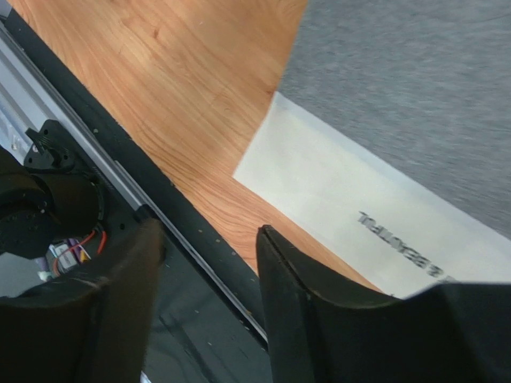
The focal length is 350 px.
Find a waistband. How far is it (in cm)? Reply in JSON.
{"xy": [346, 208], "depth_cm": 24.6}
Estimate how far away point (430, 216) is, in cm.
22.2
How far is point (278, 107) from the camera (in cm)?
26.3
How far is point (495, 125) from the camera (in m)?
0.204
